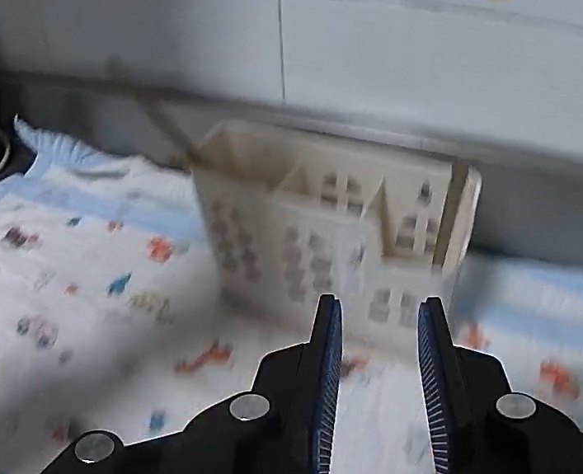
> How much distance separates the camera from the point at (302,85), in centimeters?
44.1 cm.
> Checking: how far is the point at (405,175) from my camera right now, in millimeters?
333 mm.
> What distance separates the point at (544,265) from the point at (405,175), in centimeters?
18.5 cm.
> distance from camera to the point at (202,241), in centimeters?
49.3 cm.
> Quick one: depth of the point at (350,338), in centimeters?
37.8 cm.
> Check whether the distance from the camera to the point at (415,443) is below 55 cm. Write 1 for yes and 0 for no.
1
